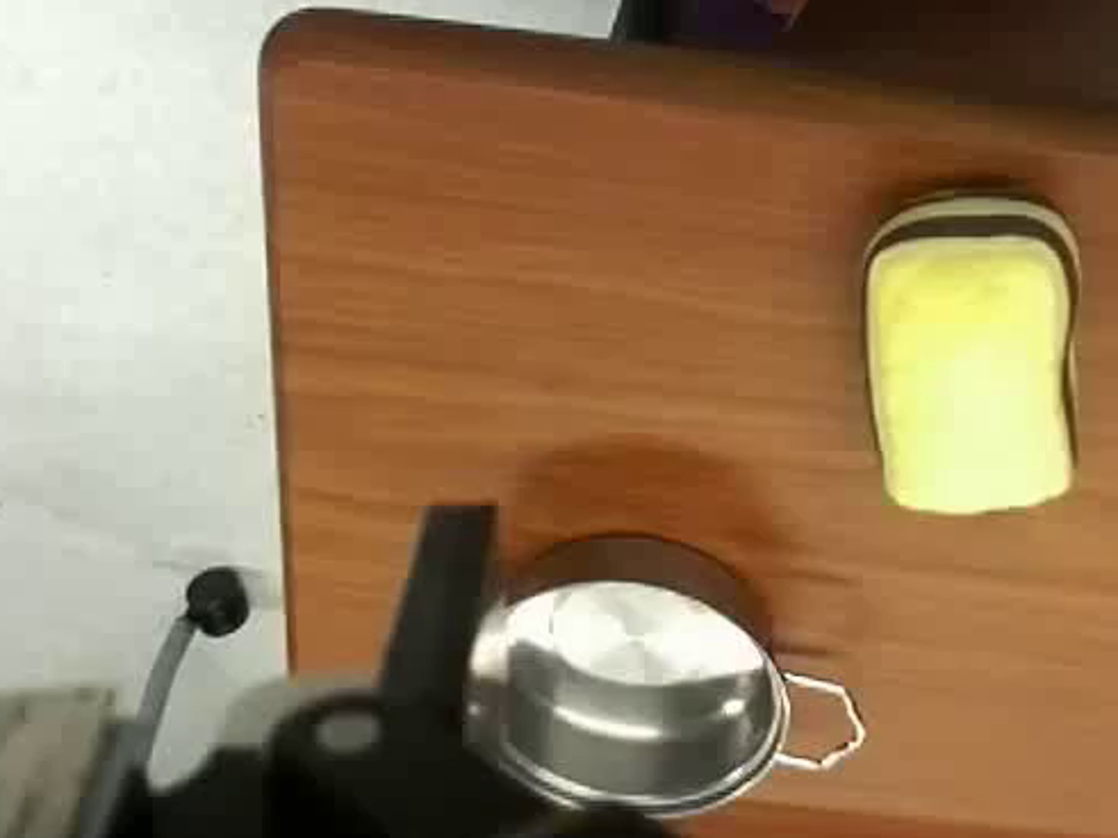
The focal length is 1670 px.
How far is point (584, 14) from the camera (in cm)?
121.5
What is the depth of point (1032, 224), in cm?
40.2
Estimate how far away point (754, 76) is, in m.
0.433
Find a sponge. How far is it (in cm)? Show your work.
Location: (971, 256)
Endpoints: (971, 196), (971, 513)
Size in pixels = 513 - 196 = 317 px
Real size: about 8.1 cm
Distance = focal length * real size / size in pixels = 1670 * 8.1 / 317 = 42.7 cm
